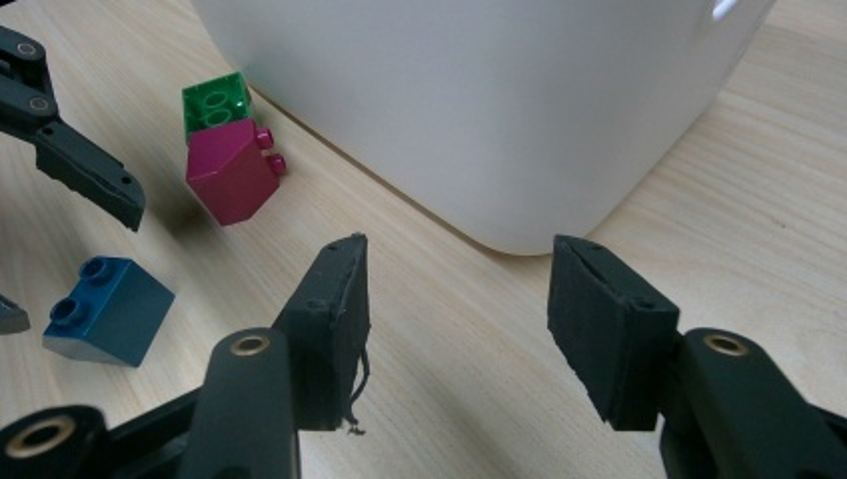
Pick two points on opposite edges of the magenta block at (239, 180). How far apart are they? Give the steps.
Actual size ≈ 3.9 cm
Edges: (214, 129), (254, 209)
Apparent size = √((254 − 214)² + (209 − 129)²) = 89 px
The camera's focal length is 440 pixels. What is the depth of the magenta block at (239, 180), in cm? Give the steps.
Depth = focal length × actual size ÷ apparent size = 440 × 3.9 ÷ 89 = 19.3 cm
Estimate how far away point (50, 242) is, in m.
0.206
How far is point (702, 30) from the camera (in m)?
0.105
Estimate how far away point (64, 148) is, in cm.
14.7
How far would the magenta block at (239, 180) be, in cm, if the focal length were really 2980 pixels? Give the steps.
Depth = focal length × actual size ÷ apparent size = 2980 × 3.9 ÷ 89 = 130.6 cm
